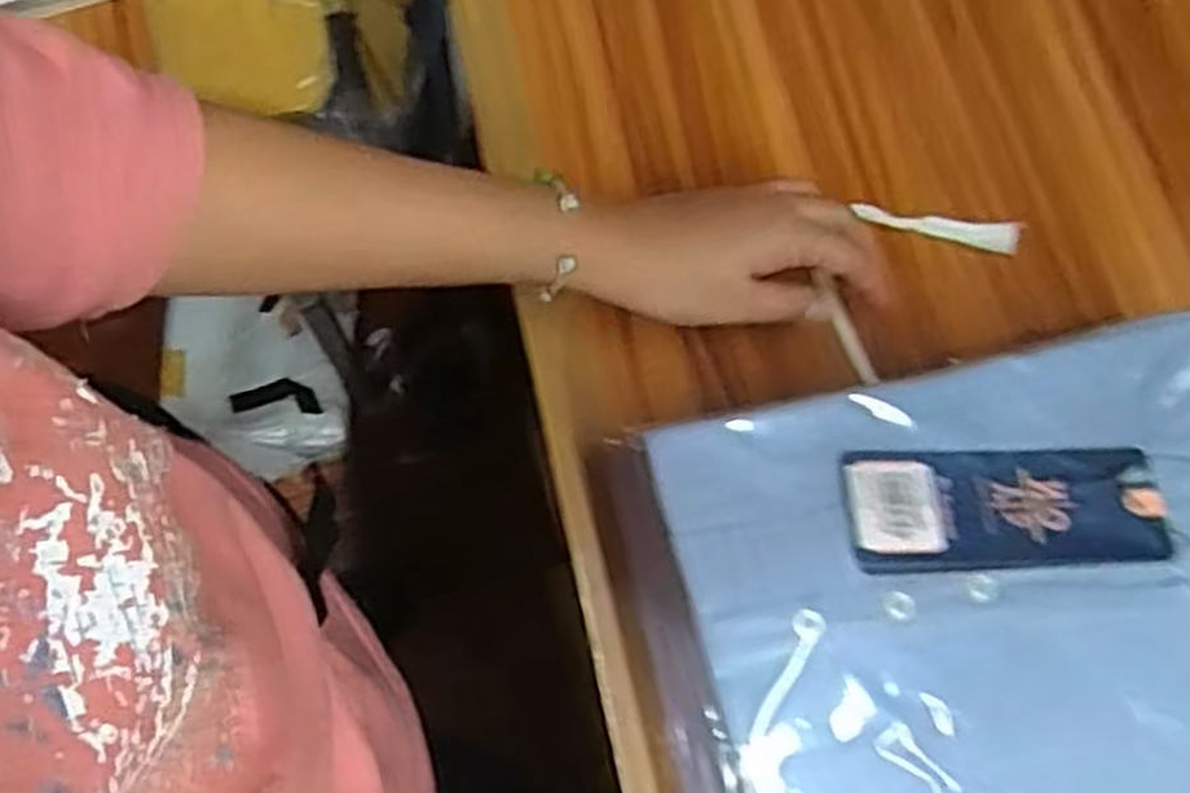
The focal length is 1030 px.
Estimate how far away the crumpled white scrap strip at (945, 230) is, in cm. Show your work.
Opposite edges: (856, 218), (1021, 239)
Physical span: about 8.4 cm
Apparent span = sqrt((1021 - 856)^2 + (239 - 218)^2) = 166 px
Depth = focal length * physical span / apparent span = 1030 * 8.4 / 166 = 52.1 cm
